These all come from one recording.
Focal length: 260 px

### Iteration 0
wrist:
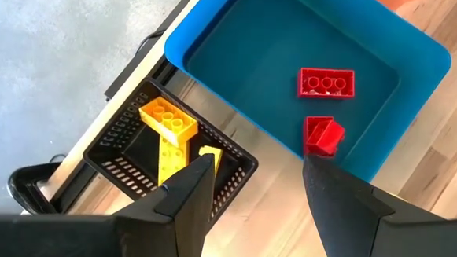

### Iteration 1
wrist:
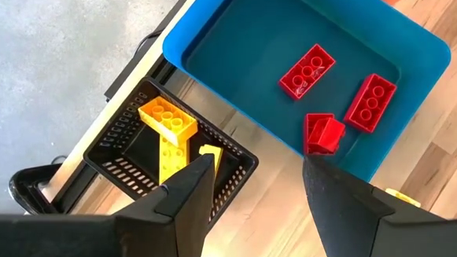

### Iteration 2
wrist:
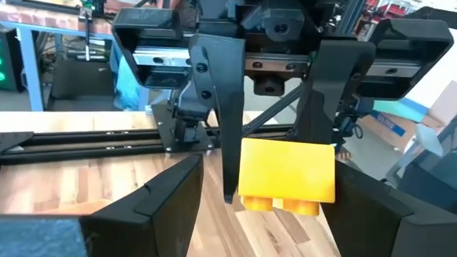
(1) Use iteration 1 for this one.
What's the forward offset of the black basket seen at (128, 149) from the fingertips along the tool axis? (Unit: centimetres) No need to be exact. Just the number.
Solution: 19
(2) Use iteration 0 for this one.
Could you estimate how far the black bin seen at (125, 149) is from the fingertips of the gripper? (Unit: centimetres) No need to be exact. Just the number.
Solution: 26
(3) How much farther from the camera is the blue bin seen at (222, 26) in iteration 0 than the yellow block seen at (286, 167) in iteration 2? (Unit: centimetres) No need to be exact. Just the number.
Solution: 24
